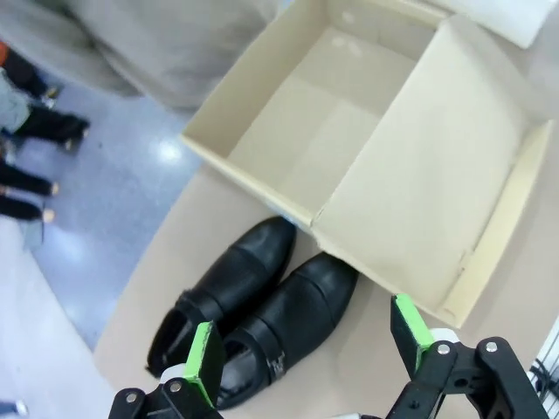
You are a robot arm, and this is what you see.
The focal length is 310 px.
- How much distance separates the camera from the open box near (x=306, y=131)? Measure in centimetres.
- 46.5 centimetres.
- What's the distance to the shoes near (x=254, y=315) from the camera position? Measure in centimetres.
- 36.1 centimetres.
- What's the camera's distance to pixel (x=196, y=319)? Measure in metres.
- 0.352 metres.
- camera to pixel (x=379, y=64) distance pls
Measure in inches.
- 17.9 inches.
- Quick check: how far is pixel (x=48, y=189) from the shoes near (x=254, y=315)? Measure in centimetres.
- 220.0 centimetres.
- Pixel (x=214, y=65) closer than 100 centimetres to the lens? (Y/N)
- Y.
